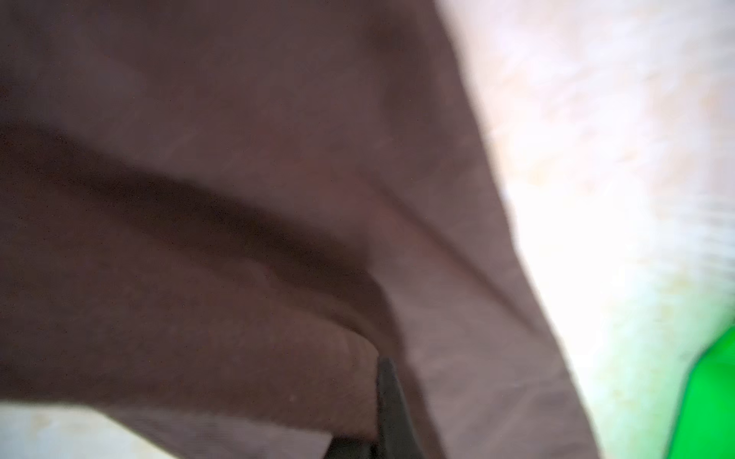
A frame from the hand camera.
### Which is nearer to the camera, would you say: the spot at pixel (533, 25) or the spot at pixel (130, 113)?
the spot at pixel (130, 113)

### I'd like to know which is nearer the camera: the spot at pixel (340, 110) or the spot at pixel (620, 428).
the spot at pixel (340, 110)

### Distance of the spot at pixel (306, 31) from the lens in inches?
4.2 inches

